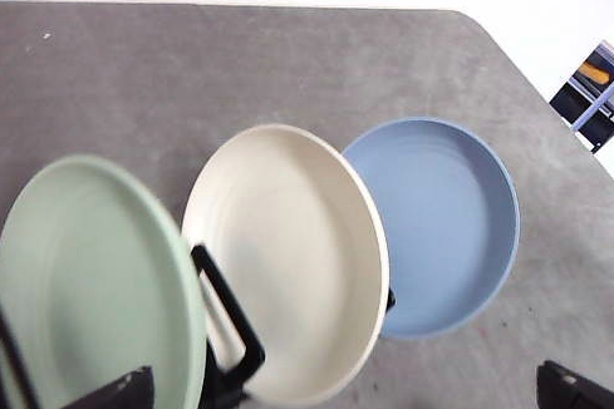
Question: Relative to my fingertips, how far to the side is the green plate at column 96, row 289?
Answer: 159mm to the left

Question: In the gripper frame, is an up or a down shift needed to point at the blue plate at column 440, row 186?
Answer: down

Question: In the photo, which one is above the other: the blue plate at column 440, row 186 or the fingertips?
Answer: the blue plate at column 440, row 186

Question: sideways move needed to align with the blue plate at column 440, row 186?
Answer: 85mm to the right

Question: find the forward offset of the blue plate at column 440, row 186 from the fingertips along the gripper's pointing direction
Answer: 399mm

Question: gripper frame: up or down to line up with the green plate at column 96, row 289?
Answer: down

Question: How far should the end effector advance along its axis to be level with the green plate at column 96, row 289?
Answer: 220mm

